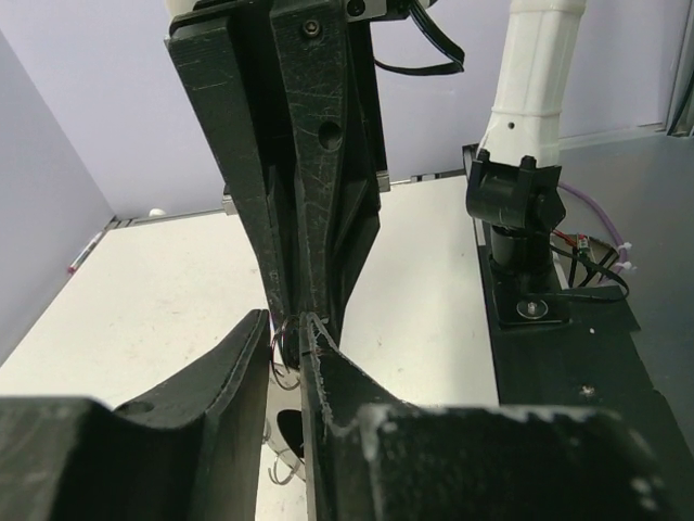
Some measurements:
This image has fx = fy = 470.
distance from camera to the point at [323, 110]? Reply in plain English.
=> The depth is 15.5 cm.
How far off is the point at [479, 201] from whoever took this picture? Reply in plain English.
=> The depth is 50.4 cm.
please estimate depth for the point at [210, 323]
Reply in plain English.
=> Close to 63.2 cm.
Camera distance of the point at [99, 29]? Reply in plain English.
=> About 75.3 cm.
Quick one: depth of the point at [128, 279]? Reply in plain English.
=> Maybe 77.0 cm.
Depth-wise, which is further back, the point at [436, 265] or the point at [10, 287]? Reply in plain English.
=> The point at [10, 287] sits farther back.
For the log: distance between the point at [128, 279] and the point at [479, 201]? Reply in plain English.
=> Close to 58.4 cm.
